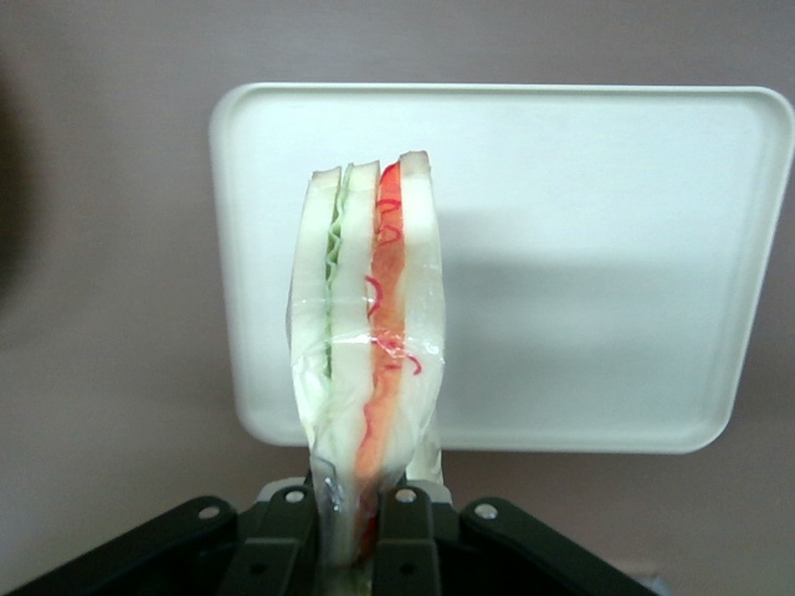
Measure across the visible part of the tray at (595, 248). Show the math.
Actual size ≈ 27.1 cm
Edge pixels: (498, 450), (503, 85)
Apparent size = √((503 - 498)² + (450 - 85)²) = 365 px
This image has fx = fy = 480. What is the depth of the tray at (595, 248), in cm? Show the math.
Distance = focal length × actual size / apparent size = 480 × 27.1 / 365 = 35.6 cm
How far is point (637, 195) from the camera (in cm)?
32.7
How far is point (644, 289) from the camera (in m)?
0.346
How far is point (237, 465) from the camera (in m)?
0.403
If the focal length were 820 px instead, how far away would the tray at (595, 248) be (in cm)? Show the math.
Distance = focal length × actual size / apparent size = 820 × 27.1 / 365 = 60.9 cm
